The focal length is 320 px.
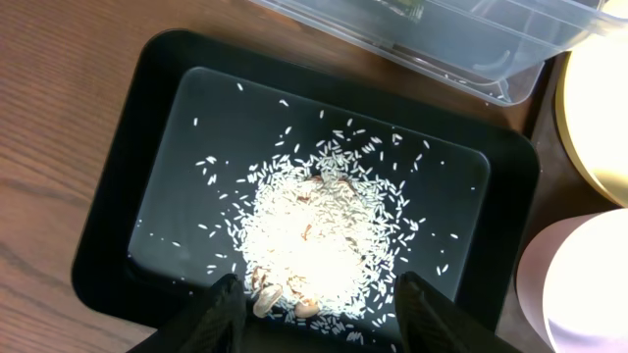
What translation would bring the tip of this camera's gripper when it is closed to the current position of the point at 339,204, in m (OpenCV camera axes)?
(0.018, -0.014, 0.140)

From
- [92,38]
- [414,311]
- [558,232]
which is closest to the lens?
[414,311]

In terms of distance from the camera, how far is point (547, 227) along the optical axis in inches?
9.42

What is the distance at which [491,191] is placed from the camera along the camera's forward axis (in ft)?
0.790

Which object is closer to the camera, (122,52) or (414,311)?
(414,311)

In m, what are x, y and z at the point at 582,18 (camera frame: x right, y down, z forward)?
(0.125, -0.075, 0.148)

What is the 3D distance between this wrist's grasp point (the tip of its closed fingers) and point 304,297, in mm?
150

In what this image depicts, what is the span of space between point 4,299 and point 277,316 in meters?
0.201

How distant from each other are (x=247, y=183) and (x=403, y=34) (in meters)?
0.157

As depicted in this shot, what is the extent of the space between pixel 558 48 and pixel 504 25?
3.4cm

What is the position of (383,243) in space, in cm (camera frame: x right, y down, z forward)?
(5.0, 5.0, 23.9)

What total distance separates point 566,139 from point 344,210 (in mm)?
175

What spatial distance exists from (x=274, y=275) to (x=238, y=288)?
0.144 meters

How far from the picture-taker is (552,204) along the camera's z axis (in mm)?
244

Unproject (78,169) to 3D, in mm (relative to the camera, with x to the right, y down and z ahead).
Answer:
(-179, -6, 238)

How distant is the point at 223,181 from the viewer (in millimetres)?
237

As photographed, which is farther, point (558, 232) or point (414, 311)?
point (558, 232)

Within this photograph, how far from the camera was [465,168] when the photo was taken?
0.244 m

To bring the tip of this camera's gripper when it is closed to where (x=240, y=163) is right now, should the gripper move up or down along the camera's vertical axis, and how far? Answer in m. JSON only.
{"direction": "up", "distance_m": 0.044}

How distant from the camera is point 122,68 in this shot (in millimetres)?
241

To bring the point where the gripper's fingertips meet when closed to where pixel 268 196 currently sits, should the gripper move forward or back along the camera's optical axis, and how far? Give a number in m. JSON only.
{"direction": "forward", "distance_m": 0.141}

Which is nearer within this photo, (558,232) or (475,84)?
(558,232)

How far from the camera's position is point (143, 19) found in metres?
0.243

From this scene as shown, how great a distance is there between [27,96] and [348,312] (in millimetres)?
292

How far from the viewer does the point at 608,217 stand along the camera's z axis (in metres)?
0.198

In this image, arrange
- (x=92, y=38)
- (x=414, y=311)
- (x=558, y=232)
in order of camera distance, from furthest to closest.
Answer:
(x=92, y=38), (x=558, y=232), (x=414, y=311)

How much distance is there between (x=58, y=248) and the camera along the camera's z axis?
0.235 meters
